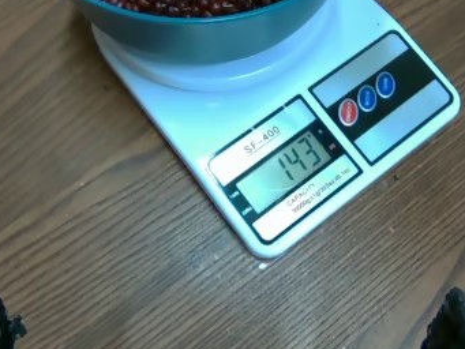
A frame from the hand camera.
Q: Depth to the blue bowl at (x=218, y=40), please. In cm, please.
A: 18.8
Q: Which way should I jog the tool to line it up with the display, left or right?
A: right
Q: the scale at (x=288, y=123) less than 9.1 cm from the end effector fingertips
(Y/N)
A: N
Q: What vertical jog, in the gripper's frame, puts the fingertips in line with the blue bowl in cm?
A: up 3.7
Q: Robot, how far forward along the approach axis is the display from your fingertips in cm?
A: 14.6
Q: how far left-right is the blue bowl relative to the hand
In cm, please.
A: left 0.3
